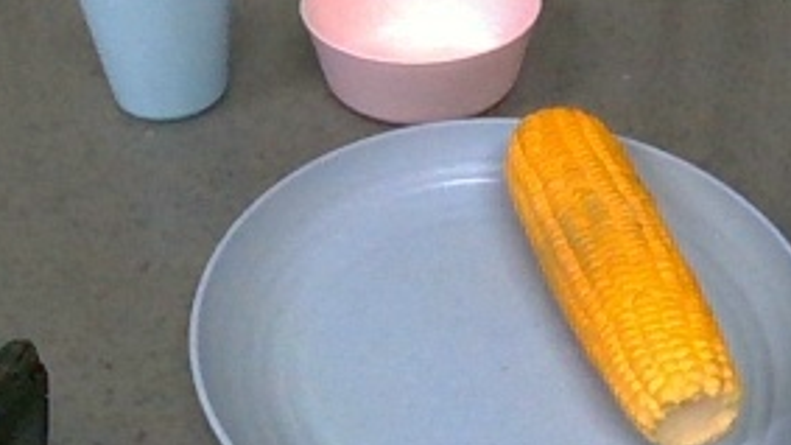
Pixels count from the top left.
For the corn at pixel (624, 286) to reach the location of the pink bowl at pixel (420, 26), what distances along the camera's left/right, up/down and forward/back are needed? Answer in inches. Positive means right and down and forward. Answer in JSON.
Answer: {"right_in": -2.7, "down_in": -4.2, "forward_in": 9.0}
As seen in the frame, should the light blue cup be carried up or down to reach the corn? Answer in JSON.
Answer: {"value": "down"}
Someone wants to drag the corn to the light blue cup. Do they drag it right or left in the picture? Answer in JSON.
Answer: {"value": "left"}
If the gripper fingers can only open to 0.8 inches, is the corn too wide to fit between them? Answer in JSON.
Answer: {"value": true}
